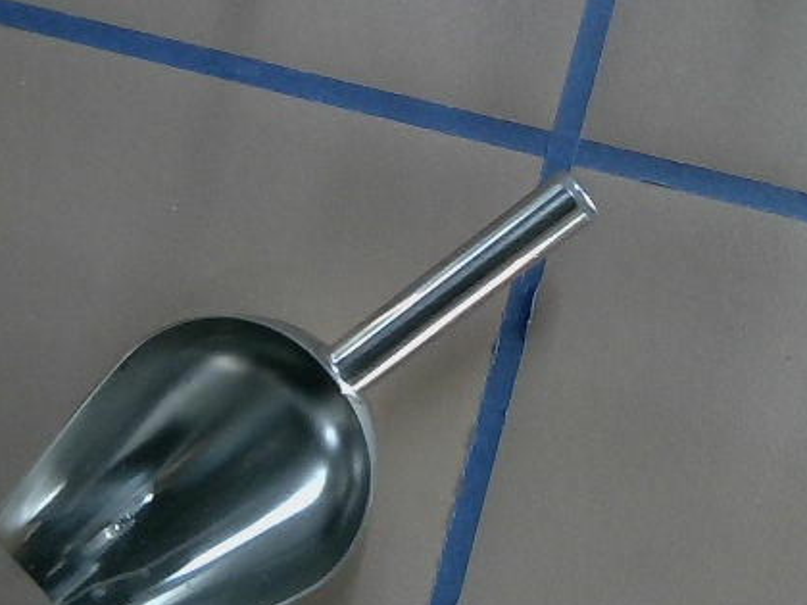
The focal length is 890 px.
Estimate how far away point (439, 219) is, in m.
0.326
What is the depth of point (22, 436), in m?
0.332
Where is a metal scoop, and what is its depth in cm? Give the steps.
Pixel: (198, 496)
Opposite edges: (49, 595), (591, 204)
Span in the image = √((591 − 49)² + (595 − 204)²) = 668 px
Physical span ≈ 22.9 cm
Depth = focal length × physical span / span in the image = 890 × 22.9 / 668 = 30.5 cm
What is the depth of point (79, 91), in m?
0.336
